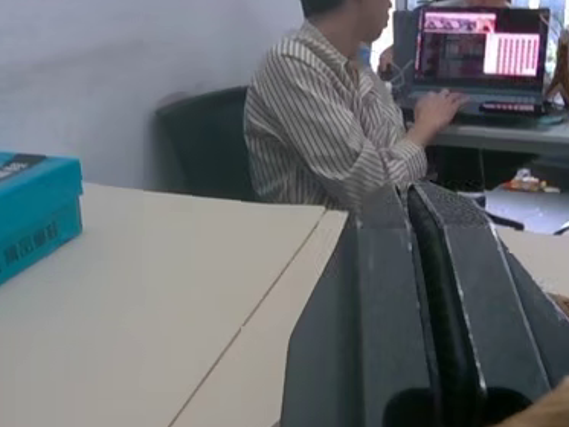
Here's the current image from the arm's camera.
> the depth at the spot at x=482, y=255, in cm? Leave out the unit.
7
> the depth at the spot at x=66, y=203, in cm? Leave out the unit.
79
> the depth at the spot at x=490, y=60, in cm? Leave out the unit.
157
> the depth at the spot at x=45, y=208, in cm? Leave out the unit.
75
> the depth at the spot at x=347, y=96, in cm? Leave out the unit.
111
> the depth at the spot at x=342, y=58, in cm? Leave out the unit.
111
